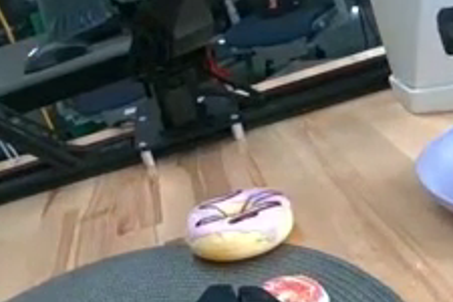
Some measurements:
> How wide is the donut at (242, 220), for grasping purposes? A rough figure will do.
approximately 8cm
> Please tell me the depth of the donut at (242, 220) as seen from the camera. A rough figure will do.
approximately 47cm
